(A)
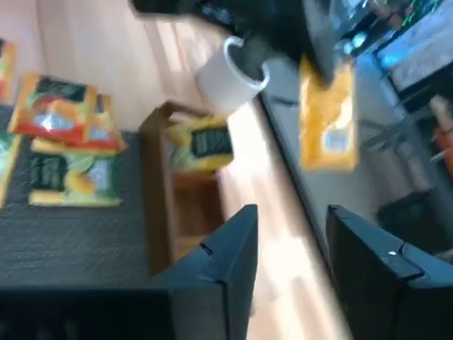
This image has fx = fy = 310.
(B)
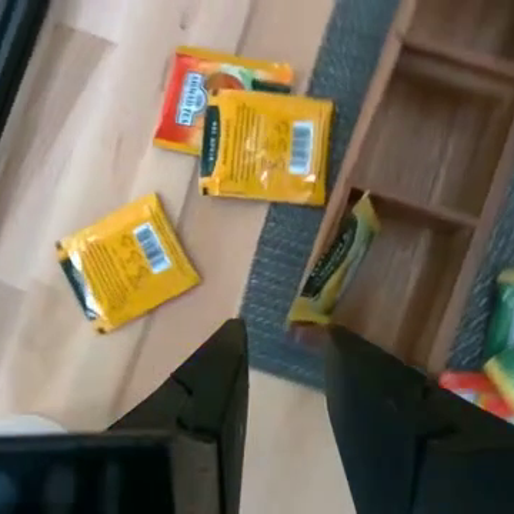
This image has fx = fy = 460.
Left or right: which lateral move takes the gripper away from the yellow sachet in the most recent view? right
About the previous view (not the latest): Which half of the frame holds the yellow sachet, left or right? right
